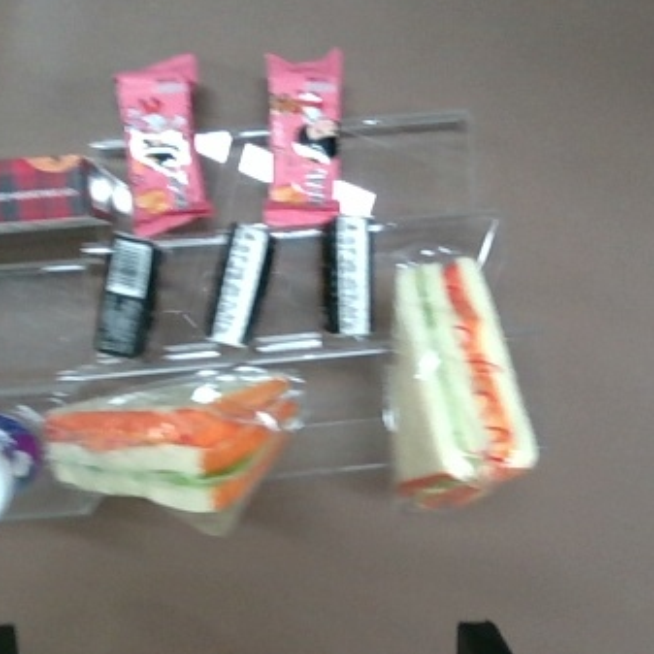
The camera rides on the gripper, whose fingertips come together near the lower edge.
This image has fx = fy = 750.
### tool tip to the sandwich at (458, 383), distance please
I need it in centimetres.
roughly 25.6 centimetres

